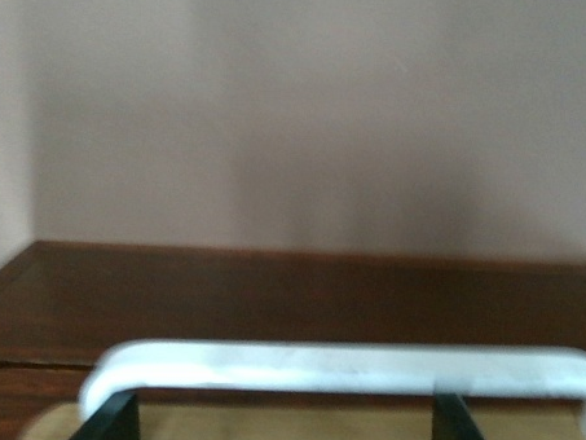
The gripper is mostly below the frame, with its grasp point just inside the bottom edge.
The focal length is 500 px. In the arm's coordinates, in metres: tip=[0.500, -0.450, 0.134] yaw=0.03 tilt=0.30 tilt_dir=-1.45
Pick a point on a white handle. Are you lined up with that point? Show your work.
White handle: at (281, 366)
Where the gripper would land: (284, 419)
Gap right in the image ≈ 0.001 m
Gap up in the image ≈ 0.029 m
Image right, in the arm's axes = (cos(yaw), sin(yaw)) = (cos(0.03), sin(0.03)) = (1.000, 0.030)
Image up, in the arm's axes = (-sin(yaw), cos(yaw)) = (-0.030, 1.000)
Move = gap right · image right + gap up · image up = 0.001 · (1.000, 0.030) + 0.029 · (-0.030, 1.000) = (0.000, 0.029) m
Target = tip + move = (0.500, -0.450) + (0.000, 0.029) = (0.500, -0.421) m
Distance to move = √(0.000² + 0.029²) = 0.029 m
Lined up (within 0.02 m)? 0.029 ≥ 0.02, so no
